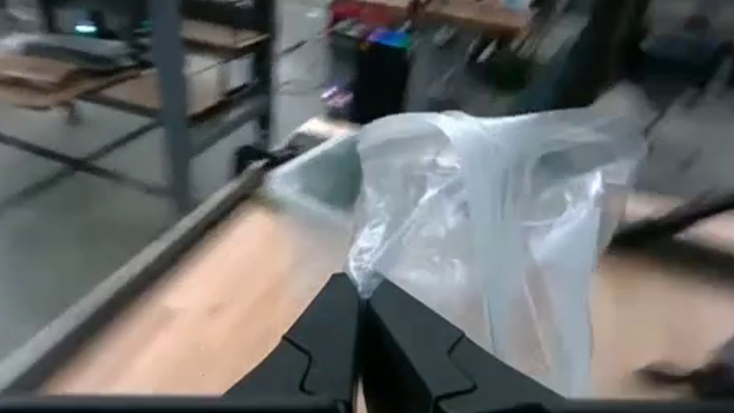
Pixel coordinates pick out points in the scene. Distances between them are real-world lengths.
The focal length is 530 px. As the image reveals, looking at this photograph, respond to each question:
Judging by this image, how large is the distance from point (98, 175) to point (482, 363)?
2567 millimetres

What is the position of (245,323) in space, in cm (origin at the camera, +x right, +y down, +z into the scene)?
(-13.3, 12.7, 56.0)

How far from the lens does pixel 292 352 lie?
2.69 inches

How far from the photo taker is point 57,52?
211.0cm

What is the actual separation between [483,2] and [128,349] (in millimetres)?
2280

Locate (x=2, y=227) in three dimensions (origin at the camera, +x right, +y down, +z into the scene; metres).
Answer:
(-1.441, 0.084, 1.923)

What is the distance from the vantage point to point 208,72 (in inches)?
76.22

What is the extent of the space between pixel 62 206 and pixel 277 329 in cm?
192.5

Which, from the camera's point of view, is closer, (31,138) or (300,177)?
(300,177)

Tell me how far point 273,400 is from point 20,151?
292.1 cm

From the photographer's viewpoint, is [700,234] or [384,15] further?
[384,15]

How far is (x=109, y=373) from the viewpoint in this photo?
1.576 feet

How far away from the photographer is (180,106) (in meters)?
1.566

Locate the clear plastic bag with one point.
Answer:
(392, 269)

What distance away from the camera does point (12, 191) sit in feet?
6.970

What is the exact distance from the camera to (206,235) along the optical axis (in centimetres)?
68.0

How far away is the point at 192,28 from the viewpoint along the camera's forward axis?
2011 millimetres

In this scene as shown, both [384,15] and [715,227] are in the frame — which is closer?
[715,227]
